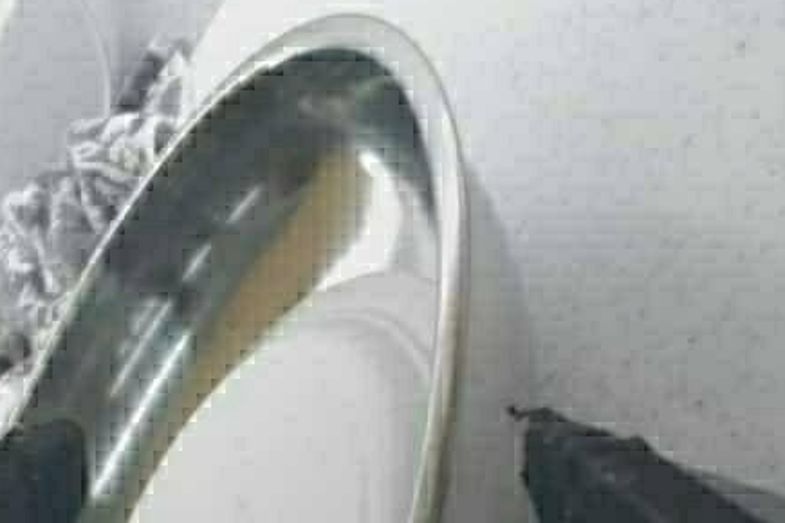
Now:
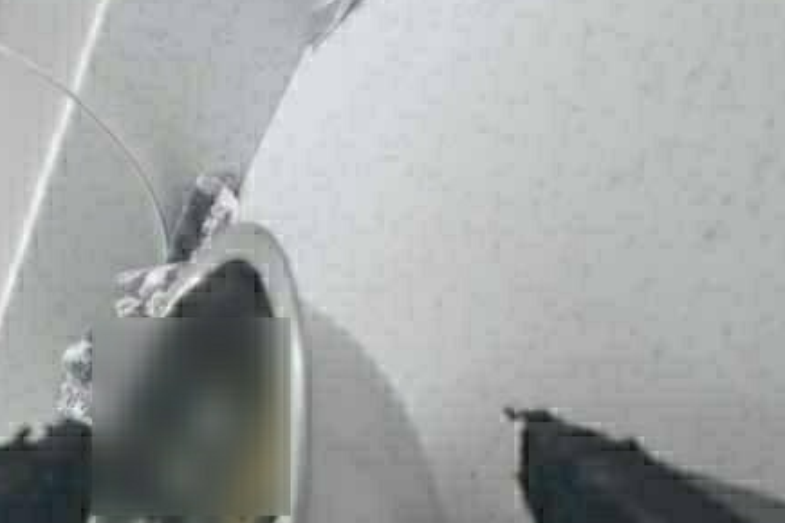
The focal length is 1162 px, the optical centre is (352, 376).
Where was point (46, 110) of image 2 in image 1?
out of view
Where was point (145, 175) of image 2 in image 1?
[101, 30]
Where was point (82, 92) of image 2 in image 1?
out of view
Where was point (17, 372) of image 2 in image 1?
out of view
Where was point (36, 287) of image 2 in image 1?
out of view
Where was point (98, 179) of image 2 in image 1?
[53, 28]
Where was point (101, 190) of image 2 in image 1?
[55, 40]
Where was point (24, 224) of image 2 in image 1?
out of view
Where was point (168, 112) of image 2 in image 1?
out of view
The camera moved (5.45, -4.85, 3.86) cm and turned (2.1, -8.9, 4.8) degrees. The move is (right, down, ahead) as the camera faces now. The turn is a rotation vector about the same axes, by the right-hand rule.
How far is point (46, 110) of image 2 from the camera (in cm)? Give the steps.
Match in image 1: out of view, so can't triangulate
Depth ≈ 55.8 cm
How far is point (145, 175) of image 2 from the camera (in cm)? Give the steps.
Match in image 1: (101, 30)
Lens distortion: small
Corrected for the turn = (101, 30) rotated by (-2.1, 8.9, -4.8) degrees = (261, 97)
Shift in x = 261 - 145 = 116 px
Pixels from centre = 261 - 352 = -91 px
Depth = (focal length × move right - pixels from centre × move ahead) / shift = (1162 × 5.45 - (-91) × 3.86) / 116 = (6332.9 - (-351.26)) / 116 = 6684.16 / 116 = 57.6 cm
